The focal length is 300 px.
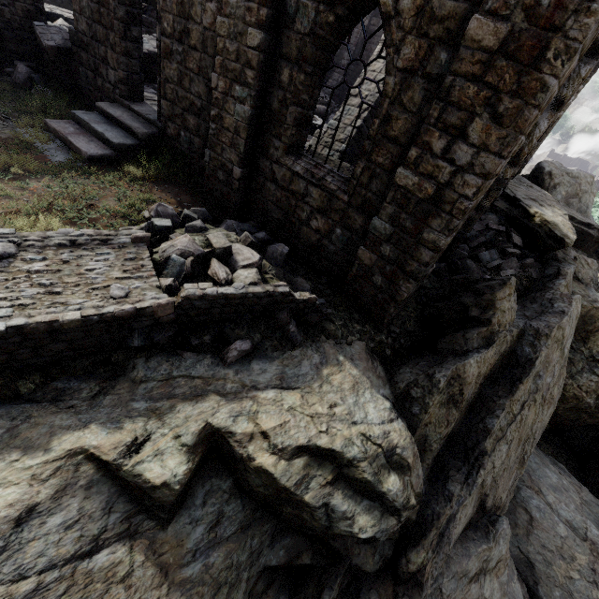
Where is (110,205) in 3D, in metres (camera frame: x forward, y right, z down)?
(7.10, -4.47, -2.23)

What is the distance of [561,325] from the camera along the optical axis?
9219mm

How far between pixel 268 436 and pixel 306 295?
8.38ft

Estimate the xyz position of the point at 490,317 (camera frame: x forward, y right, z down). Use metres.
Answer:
(6.95, 4.44, 0.42)

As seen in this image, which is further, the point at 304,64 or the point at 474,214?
the point at 474,214

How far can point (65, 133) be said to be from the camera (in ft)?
27.8

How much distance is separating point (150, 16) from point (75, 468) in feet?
71.7

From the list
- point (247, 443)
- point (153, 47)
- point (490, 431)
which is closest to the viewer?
point (247, 443)

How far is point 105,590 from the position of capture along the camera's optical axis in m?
3.19

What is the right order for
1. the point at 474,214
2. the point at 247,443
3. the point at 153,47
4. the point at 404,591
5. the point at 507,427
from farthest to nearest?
the point at 153,47
the point at 474,214
the point at 507,427
the point at 404,591
the point at 247,443

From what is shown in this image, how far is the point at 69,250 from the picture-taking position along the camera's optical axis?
4730mm

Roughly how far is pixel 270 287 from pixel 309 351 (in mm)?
1492

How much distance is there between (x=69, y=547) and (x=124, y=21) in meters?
12.2

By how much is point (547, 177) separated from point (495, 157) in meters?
20.8

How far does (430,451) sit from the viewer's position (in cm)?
611

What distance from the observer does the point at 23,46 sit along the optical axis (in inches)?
443

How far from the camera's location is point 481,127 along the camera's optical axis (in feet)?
14.2

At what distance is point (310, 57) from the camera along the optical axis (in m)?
5.80

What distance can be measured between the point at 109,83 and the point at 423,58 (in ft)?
33.7

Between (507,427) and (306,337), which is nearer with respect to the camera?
(306,337)

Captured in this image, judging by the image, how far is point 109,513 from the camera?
348 cm

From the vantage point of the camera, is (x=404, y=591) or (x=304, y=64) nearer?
(x=404, y=591)

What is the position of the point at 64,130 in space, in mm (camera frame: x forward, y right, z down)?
(8562, -6730, -4830)
